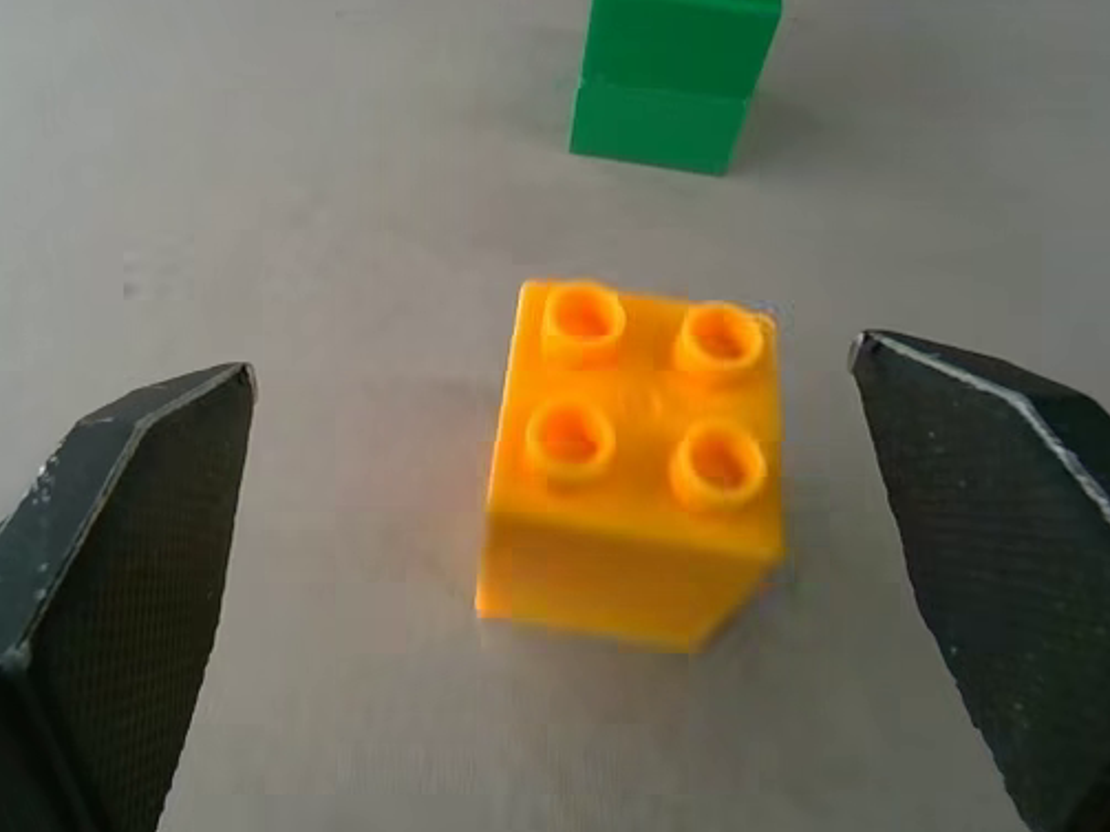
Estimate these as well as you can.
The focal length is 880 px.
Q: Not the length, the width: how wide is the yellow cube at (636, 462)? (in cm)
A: 3.2 centimetres
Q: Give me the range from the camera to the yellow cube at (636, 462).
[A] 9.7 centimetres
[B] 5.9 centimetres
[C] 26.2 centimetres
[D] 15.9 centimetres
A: A
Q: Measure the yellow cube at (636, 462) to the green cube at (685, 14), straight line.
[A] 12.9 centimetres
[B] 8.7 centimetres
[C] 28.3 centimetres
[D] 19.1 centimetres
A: B
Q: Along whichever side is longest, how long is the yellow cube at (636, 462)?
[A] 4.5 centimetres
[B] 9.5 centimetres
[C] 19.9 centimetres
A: A
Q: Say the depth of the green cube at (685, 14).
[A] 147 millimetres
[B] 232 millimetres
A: A
